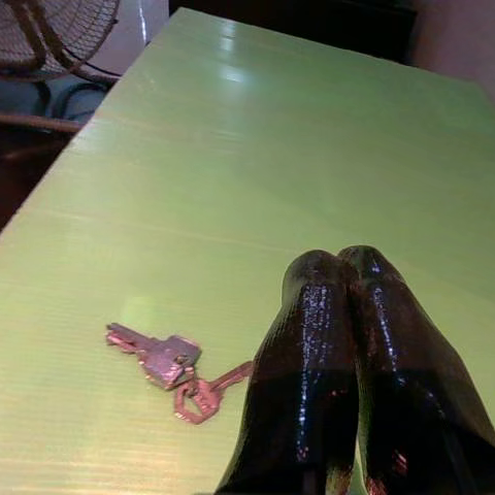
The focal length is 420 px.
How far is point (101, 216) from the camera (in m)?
0.276
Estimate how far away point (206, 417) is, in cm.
19.7
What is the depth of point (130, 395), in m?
0.196
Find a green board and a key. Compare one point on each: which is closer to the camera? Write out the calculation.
Green board: at (249, 146), depth ≈ 38.5 cm
Key: at (168, 360), depth ≈ 21.1 cm
Compare the depths: 21.1 < 38.5
Closer: key
